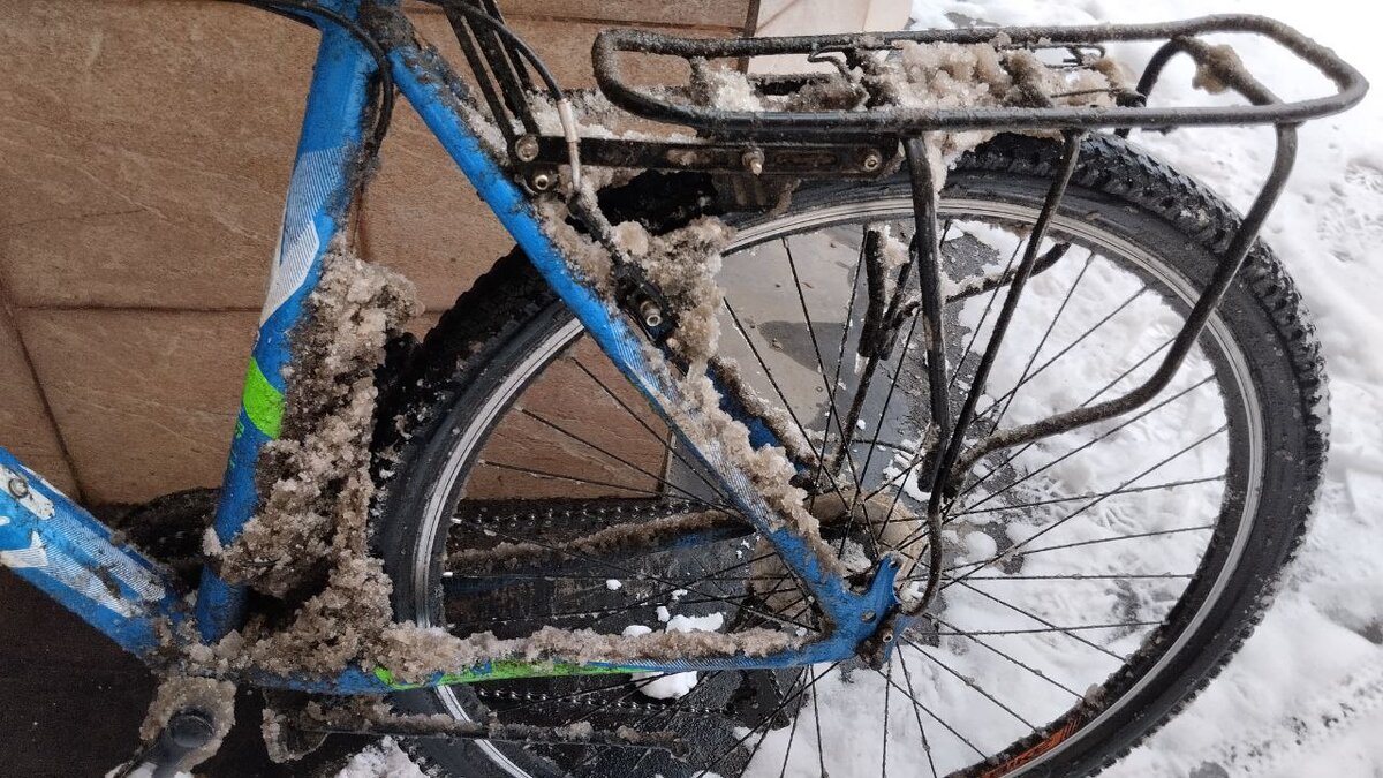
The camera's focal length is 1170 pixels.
Checking the surface at x=158, y=114 against the rear luggage rack, the farther from the camera turns out to be the surface at x=158, y=114.
The surface at x=340, y=455 sits 0.805 m from the camera.
distance from the surface at x=158, y=114 to the rear luggage rack seen at x=984, y=115 is roughly 0.692 m
